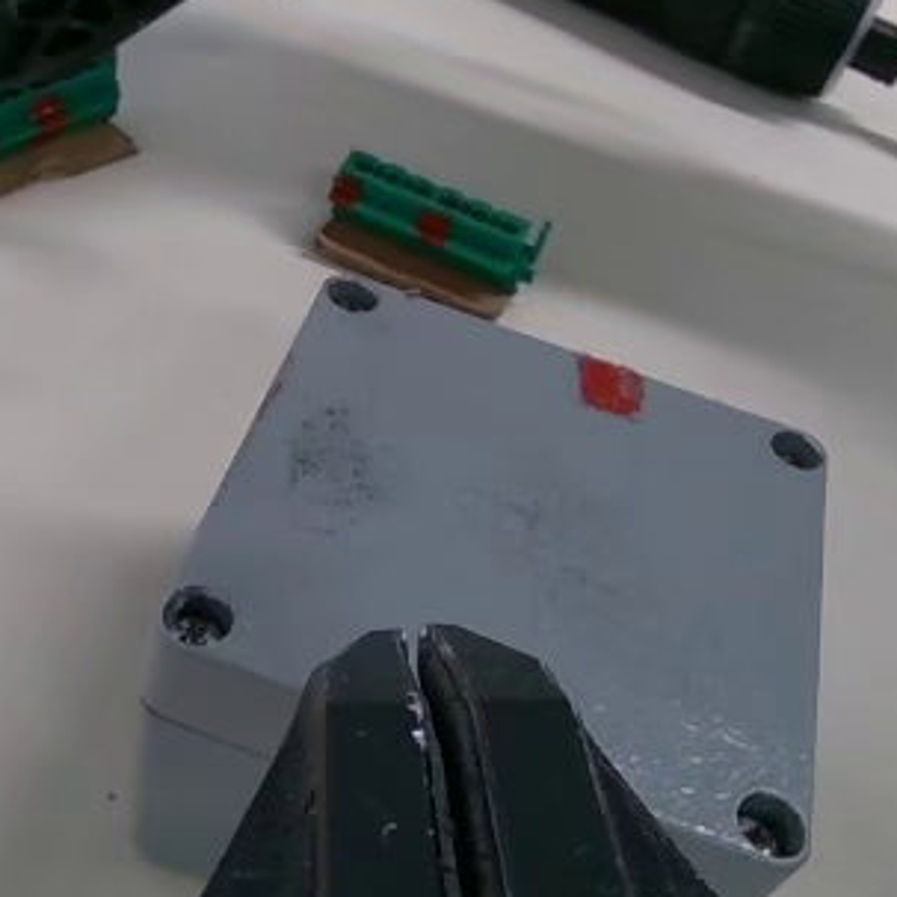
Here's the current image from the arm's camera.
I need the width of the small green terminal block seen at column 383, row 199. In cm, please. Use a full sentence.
A grasp on the small green terminal block seen at column 383, row 199 requires a jaw opening of about 1.5 centimetres.
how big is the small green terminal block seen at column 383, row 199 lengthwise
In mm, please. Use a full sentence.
Along its longest axis, the small green terminal block seen at column 383, row 199 measures 47 millimetres.
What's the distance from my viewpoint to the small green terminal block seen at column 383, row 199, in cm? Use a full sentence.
From the viewpoint of this photo, the small green terminal block seen at column 383, row 199 is 25.0 centimetres away.
